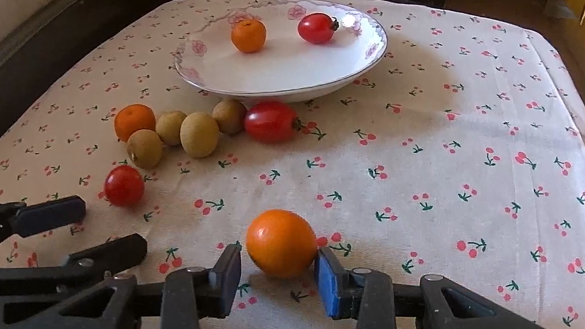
Test: the larger orange near (x=282, y=244) width greater than 6.5 cm? (yes/no) -> no
Looking at this photo, is the larger orange near (x=282, y=244) or the cherry-print cloth farther from where the picture was taken? -> the cherry-print cloth
At what distance from the camera does the white floral plate appear? [centimetres] -> 28.1 cm
